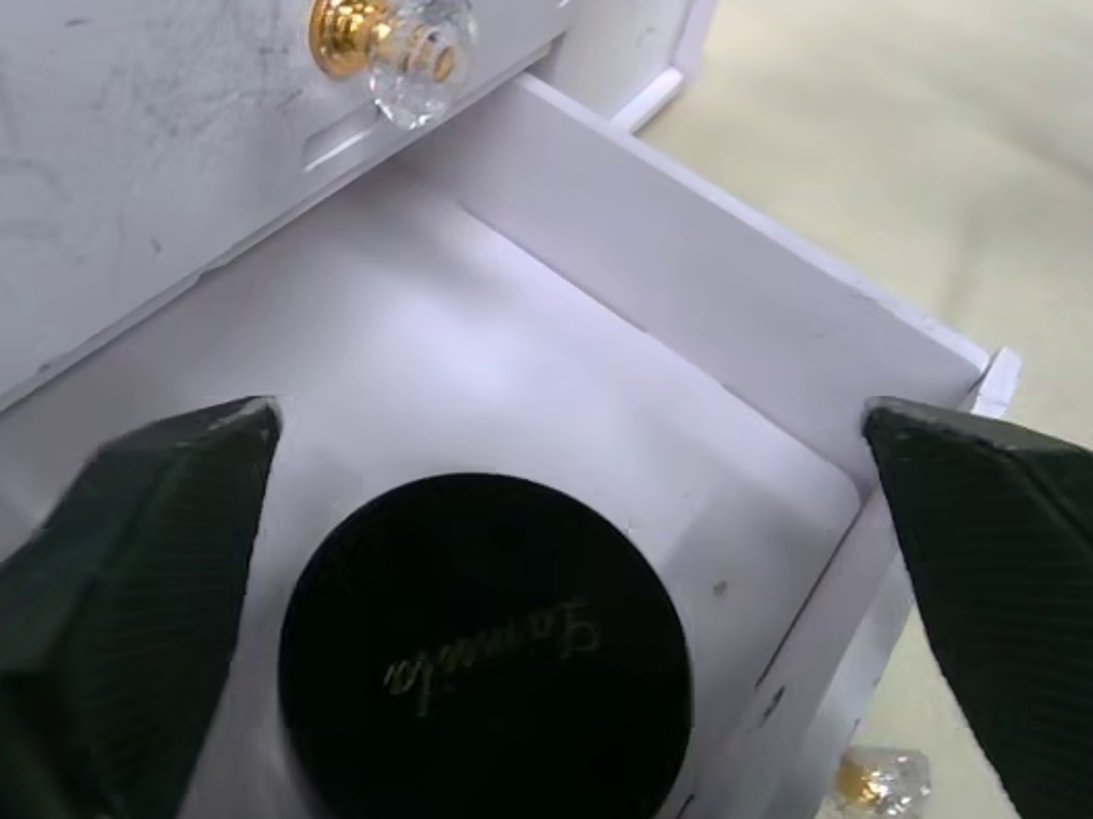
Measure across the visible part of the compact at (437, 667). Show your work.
Actual size ~ 5.1 cm
Edges: (281, 667), (689, 667)
Apparent size = 689 - 281 = 408 px
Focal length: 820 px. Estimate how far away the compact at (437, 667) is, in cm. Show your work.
Distance from the camera = focal length * actual size / apparent size = 820 * 5.1 / 408 = 10.2 cm
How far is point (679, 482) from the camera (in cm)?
16.3
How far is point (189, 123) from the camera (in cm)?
9.8
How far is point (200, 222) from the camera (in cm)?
10.7
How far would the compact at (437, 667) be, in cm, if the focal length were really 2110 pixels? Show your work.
Distance from the camera = focal length * actual size / apparent size = 2110 * 5.1 / 408 = 26.4 cm
